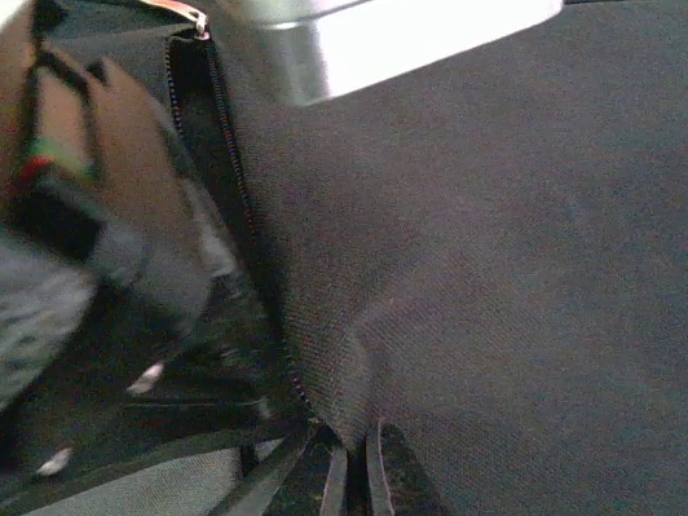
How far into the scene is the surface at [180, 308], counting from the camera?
roughly 60 mm
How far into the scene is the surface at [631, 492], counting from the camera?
roughly 148 mm
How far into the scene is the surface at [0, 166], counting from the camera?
roughly 47 mm
